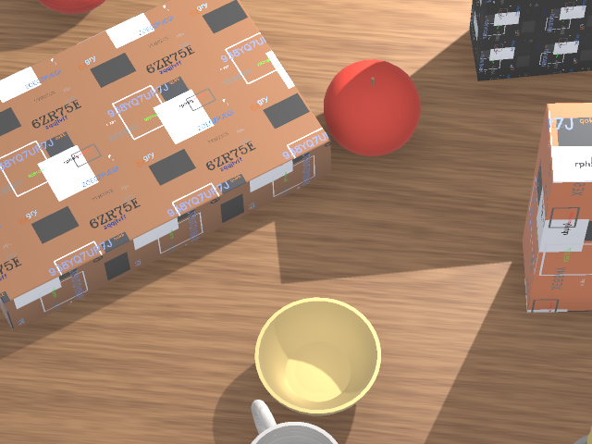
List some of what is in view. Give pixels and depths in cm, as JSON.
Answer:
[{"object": "bowl", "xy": [317, 356], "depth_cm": 167.8}]

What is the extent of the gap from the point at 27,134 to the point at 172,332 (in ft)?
0.67

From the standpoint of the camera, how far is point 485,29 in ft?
5.65

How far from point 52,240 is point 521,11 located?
428 millimetres

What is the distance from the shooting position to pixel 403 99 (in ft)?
5.62

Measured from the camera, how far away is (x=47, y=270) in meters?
1.66

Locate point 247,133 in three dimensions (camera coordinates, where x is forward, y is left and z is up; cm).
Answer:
(171.4, 4.0, 7.3)

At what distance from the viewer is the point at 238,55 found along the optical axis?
1.75 meters

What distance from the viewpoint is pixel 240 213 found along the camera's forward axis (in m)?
1.73

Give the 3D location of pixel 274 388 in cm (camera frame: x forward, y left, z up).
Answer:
(165.0, 1.7, -13.3)

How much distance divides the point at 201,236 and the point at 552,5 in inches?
13.73

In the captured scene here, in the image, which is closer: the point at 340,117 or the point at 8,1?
the point at 340,117

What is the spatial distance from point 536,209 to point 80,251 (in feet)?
1.20

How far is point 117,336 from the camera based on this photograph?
5.558ft

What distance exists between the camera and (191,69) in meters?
1.74

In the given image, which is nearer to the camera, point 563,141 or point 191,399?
point 563,141

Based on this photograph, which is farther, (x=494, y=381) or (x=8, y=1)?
(x=8, y=1)

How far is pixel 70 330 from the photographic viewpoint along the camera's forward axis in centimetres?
169.7
